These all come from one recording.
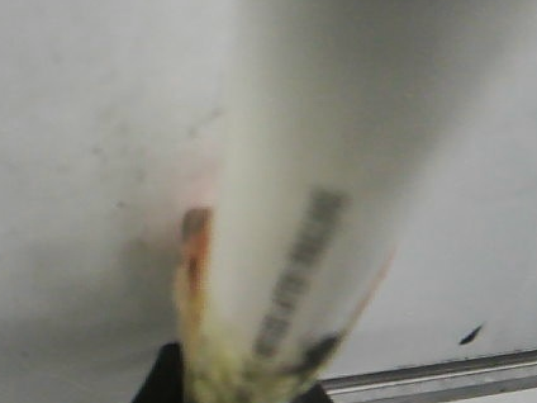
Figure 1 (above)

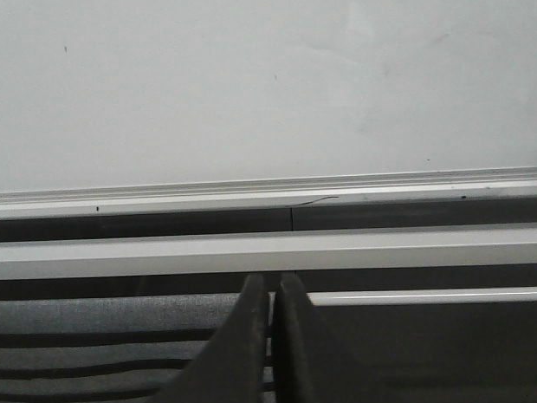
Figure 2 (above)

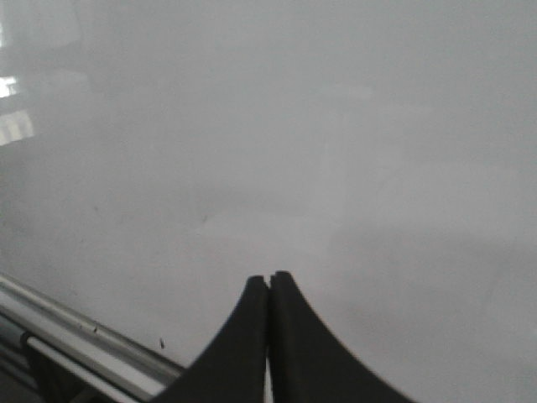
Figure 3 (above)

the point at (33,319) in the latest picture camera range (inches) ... 18.3
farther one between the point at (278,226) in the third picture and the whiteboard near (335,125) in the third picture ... point at (278,226) in the third picture
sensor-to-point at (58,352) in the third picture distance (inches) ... 19.2
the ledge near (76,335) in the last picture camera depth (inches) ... 17.0
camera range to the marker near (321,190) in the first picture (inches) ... 3.0
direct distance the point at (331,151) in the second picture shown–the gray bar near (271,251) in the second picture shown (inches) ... 3.3
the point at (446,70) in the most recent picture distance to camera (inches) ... 5.8
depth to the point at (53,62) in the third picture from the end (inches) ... 2.4
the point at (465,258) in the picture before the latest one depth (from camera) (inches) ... 11.1
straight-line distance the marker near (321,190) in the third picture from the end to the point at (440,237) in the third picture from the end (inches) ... 1.6
